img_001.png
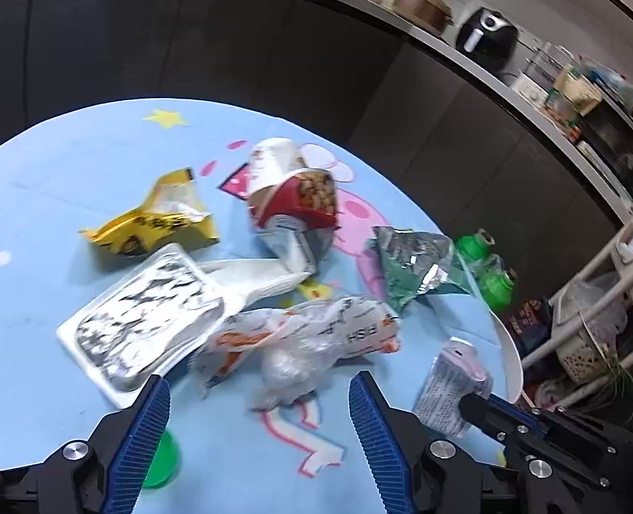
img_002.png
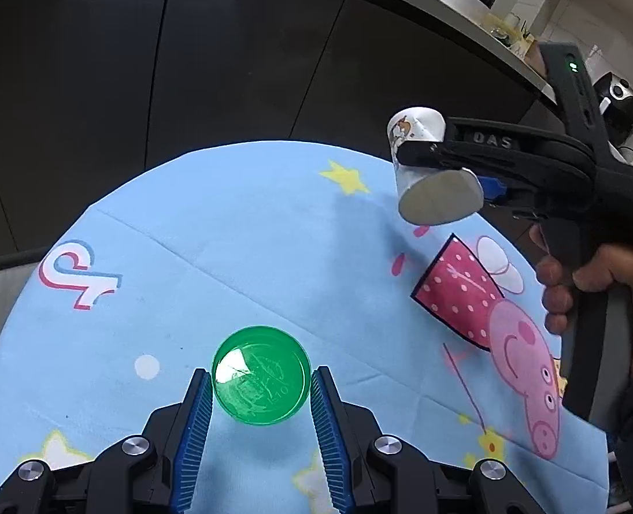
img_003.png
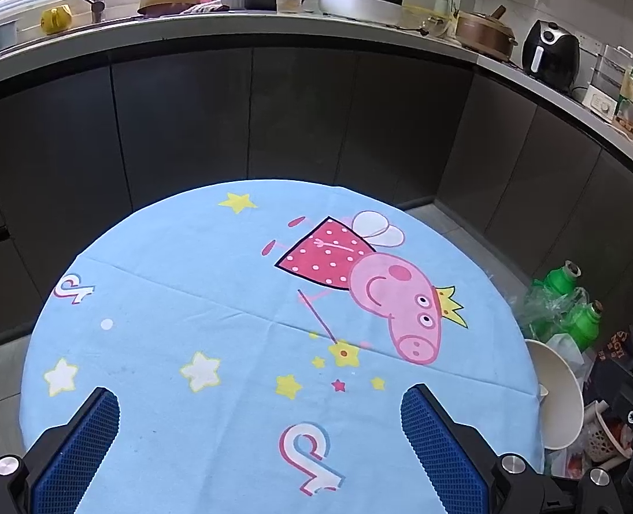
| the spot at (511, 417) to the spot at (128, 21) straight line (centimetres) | 125.9 |
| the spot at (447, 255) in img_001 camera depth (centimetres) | 30.2 |
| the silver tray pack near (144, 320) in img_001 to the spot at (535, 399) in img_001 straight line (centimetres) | 120.9 |
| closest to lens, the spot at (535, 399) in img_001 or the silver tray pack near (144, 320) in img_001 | silver tray pack near (144, 320) in img_001 |
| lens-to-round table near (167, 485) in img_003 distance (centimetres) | 20.9 |
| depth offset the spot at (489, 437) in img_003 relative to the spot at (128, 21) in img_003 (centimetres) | -51.1 |
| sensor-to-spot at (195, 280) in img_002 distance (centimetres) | 20.6 |
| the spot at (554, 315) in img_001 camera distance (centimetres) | 95.9 |
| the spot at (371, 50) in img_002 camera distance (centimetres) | 72.0 |
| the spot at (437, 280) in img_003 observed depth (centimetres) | 43.3 |
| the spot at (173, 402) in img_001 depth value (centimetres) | 17.4 |
